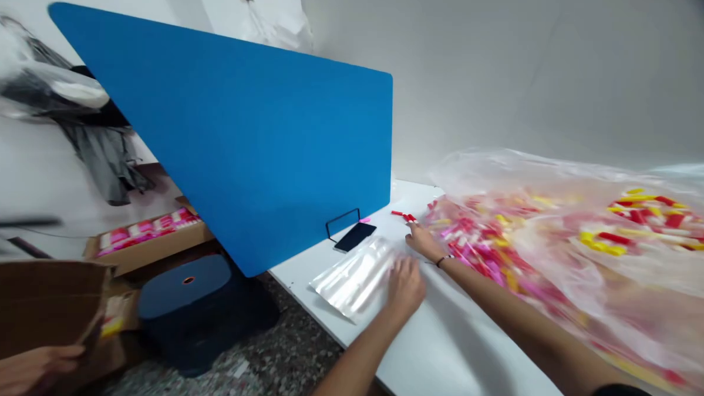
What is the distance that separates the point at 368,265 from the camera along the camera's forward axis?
18.18 inches

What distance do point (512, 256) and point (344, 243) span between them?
41.8cm

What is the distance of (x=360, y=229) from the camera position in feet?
2.169

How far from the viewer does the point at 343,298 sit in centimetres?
39.1

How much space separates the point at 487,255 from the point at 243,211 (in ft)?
1.746

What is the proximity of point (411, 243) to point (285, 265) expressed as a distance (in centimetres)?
35.2

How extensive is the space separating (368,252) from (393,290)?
134mm

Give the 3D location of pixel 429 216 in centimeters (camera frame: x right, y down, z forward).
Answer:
(26.3, 8.5, 61.7)

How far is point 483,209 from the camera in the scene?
1.663 ft

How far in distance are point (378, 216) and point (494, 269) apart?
0.422 meters

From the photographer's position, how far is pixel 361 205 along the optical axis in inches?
26.76

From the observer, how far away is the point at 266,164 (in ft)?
1.314

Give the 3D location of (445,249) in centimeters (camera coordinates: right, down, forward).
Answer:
(23.4, 16.9, 45.4)

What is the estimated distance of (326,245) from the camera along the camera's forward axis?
592 mm

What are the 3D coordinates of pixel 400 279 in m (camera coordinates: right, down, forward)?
(0.101, 0.224, 0.382)

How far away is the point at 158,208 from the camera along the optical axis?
118.3 cm

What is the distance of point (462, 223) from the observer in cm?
46.1
